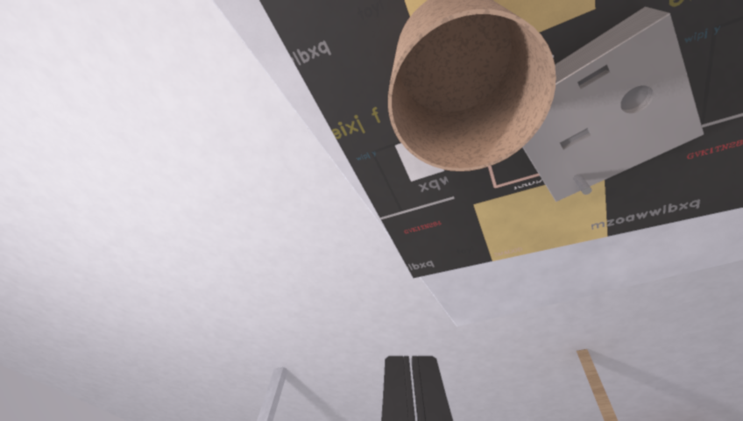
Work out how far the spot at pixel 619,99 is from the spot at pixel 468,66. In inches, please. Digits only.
4.3
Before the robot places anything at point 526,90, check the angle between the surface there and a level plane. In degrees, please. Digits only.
90
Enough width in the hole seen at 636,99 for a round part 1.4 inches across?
No
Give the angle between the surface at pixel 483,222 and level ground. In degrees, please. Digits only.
0
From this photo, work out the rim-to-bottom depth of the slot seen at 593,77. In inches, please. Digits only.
0.2
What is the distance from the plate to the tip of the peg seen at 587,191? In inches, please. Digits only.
0.8
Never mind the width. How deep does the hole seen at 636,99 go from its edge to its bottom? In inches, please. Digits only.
0.3
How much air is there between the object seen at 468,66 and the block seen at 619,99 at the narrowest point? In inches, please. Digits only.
0.4
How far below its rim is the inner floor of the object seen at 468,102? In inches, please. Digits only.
3.5
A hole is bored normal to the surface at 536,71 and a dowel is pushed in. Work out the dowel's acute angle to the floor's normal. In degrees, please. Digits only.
90
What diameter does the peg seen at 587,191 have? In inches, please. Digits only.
0.3
